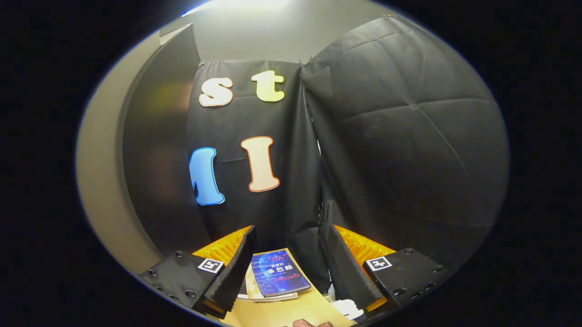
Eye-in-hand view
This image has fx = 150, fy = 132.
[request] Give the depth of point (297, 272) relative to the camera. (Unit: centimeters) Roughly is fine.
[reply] 36 centimeters
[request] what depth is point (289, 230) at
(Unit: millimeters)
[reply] 737 millimeters
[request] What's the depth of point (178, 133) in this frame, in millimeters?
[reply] 304 millimeters
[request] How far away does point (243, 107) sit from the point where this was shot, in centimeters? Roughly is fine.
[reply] 63 centimeters
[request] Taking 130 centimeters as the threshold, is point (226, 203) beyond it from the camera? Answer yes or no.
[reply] no
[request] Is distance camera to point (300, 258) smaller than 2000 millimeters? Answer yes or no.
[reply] yes
